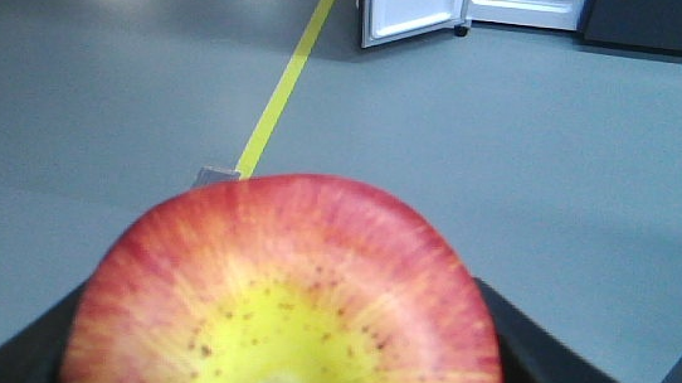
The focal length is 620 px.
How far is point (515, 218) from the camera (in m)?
1.590
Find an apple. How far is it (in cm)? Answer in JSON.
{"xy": [281, 329], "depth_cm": 8.8}
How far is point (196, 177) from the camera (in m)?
1.763
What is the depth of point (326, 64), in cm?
210.2
